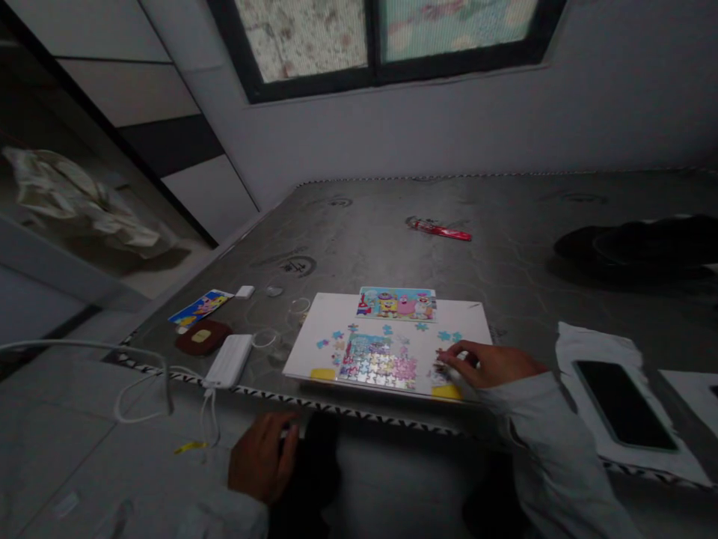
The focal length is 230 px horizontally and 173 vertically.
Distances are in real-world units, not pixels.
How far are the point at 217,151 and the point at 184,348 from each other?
4.912 ft

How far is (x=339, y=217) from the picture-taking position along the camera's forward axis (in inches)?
41.75

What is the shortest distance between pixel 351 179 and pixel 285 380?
1.37 meters

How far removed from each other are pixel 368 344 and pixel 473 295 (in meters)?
0.37

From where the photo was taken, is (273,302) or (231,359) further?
(273,302)

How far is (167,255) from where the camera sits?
140.0 cm

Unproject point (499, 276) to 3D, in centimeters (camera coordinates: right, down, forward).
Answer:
(40.2, 2.7, 68.0)

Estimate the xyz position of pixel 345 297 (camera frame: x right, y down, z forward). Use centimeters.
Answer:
(-2.9, 8.2, 50.5)

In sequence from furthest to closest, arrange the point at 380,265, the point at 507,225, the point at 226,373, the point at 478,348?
the point at 507,225, the point at 380,265, the point at 226,373, the point at 478,348

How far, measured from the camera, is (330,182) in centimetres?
141.4

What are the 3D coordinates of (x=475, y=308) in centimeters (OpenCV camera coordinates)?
(22.3, 10.0, 45.2)

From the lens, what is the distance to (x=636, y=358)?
18.46 inches

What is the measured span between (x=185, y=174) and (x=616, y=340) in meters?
1.75

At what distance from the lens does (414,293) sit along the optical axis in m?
0.49

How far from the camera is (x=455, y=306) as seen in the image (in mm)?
459

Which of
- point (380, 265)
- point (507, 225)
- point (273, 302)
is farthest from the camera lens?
point (507, 225)

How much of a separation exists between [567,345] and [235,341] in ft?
2.44

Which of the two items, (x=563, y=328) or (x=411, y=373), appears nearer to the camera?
(x=411, y=373)

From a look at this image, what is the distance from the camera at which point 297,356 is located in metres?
0.41

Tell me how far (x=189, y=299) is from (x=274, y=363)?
1.401 ft

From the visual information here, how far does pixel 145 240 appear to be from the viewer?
45.35 inches

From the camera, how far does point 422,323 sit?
0.44 meters

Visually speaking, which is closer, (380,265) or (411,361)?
(411,361)
